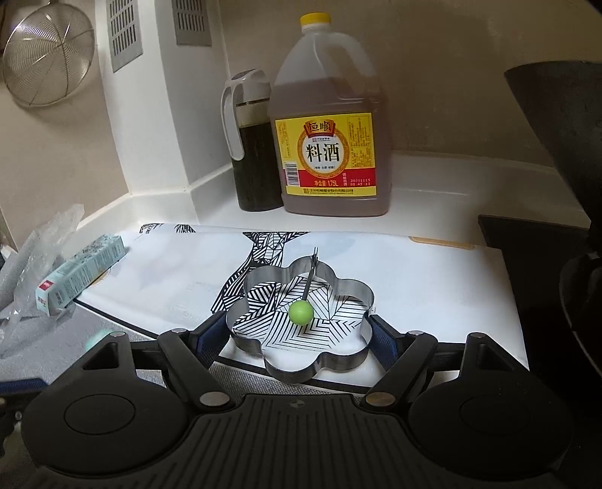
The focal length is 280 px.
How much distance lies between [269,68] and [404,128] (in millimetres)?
226

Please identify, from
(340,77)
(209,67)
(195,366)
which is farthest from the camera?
(209,67)

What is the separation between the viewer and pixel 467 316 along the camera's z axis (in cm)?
15.2

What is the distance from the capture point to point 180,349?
80 mm

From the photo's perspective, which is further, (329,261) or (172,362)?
(329,261)

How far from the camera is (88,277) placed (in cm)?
27.1

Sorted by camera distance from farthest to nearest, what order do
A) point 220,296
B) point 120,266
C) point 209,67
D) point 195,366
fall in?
1. point 209,67
2. point 120,266
3. point 220,296
4. point 195,366

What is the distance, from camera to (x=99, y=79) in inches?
11.94

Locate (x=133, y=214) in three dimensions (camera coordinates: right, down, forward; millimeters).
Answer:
(-280, -61, 413)

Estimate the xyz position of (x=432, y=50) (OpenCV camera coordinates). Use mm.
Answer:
(184, -276, 282)

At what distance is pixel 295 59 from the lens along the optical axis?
0.904 feet

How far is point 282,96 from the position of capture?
298mm

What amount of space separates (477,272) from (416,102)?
10.69 inches

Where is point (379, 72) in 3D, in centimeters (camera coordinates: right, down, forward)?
(11.3, -25.0, 32.6)

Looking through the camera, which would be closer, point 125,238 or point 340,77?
point 340,77

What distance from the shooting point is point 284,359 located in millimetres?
137

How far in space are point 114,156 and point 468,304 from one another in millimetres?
507

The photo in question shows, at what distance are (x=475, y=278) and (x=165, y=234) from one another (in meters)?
0.361

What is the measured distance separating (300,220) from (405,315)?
0.711ft

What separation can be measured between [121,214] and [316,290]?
0.379 meters

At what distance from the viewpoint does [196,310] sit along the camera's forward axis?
211 mm

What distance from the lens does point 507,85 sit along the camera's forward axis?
26.4 centimetres
